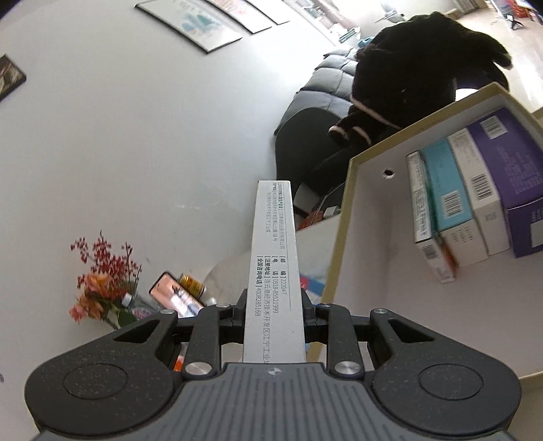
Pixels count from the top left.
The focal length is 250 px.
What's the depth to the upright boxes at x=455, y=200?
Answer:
around 20.0 centimetres
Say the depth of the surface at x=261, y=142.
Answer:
around 124.5 centimetres
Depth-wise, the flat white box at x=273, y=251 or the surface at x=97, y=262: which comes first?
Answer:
the flat white box at x=273, y=251
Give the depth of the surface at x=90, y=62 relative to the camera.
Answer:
around 73.8 centimetres
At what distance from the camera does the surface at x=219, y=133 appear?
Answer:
around 109.1 centimetres
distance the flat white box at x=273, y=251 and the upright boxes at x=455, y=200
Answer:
around 19.6 centimetres
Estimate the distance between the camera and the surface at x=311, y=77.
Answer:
around 172.3 centimetres
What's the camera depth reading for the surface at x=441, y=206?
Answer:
around 21.3 centimetres
